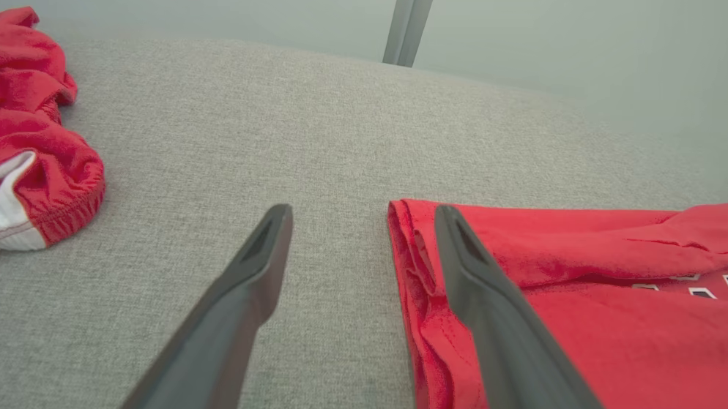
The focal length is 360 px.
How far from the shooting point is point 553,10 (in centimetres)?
70.0

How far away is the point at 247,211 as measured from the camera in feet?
0.677

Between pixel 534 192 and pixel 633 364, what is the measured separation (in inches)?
5.09

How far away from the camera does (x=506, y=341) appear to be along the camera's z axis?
0.222ft

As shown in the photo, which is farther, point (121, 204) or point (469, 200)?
point (469, 200)

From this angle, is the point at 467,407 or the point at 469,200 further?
the point at 469,200

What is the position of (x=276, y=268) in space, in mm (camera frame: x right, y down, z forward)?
(-21, 15, 84)

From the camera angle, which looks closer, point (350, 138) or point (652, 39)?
point (350, 138)

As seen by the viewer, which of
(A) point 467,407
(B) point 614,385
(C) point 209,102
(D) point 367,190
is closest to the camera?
(A) point 467,407

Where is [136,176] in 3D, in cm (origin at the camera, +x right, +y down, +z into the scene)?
(-13.6, -1.7, 20.7)

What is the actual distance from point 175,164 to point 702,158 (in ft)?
1.809

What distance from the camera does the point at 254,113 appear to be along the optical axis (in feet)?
0.901

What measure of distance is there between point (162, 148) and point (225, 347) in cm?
20.6

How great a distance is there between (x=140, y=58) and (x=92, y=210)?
0.658 feet

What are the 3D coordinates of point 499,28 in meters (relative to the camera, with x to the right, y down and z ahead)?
(0.274, -0.359, 0.719)

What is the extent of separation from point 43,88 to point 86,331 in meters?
0.164

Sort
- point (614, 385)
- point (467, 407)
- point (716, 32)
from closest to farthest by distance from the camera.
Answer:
point (467, 407)
point (614, 385)
point (716, 32)

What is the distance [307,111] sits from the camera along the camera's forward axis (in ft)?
0.961

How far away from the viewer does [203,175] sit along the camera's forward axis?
0.218 m

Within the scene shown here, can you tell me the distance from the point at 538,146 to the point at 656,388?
0.211 m

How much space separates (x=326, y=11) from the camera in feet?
2.160

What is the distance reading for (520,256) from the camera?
0.602 feet

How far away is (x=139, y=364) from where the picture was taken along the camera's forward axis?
0.476 feet
